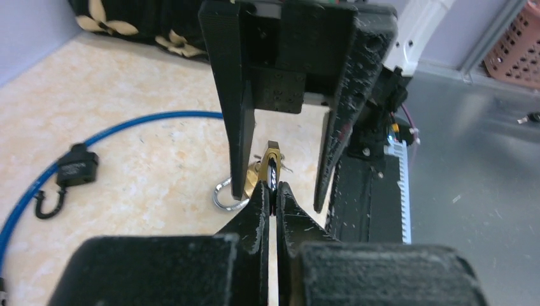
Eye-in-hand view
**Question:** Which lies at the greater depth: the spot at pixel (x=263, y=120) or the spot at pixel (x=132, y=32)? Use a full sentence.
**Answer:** Comparing the spot at pixel (x=132, y=32) and the spot at pixel (x=263, y=120), the more distant object is the spot at pixel (x=132, y=32).

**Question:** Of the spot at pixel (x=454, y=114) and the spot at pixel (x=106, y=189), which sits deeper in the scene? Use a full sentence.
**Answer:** When the spot at pixel (x=454, y=114) and the spot at pixel (x=106, y=189) are compared by camera distance, the farther is the spot at pixel (x=454, y=114).

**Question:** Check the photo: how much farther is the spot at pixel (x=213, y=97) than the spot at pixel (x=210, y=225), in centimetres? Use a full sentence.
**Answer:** The camera's distance to the spot at pixel (x=213, y=97) is greater than its distance to the spot at pixel (x=210, y=225) by 17.9 cm.

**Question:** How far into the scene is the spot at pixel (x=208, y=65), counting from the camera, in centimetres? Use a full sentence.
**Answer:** The spot at pixel (x=208, y=65) lies at roughly 67.1 cm from the camera.

